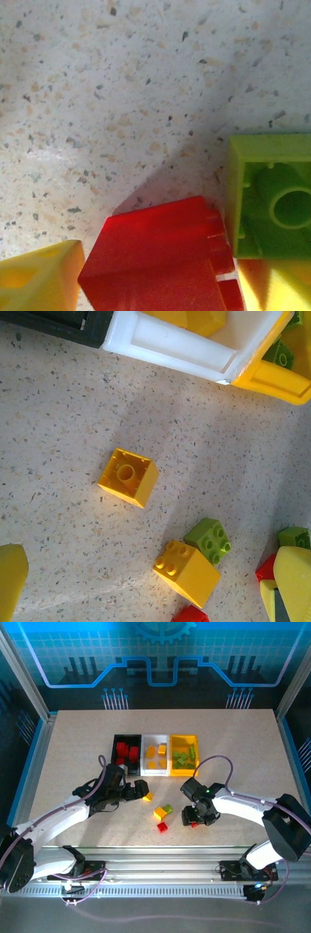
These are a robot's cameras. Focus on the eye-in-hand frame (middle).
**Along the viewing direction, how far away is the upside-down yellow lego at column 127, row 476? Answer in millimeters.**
184 millimeters

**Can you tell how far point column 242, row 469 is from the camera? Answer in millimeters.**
278 millimeters

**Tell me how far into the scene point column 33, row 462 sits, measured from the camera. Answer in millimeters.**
166 millimeters

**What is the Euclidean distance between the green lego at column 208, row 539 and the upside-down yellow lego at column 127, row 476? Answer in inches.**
3.6 inches

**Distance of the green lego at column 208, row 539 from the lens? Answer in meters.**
0.218 meters

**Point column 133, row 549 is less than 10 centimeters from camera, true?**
no

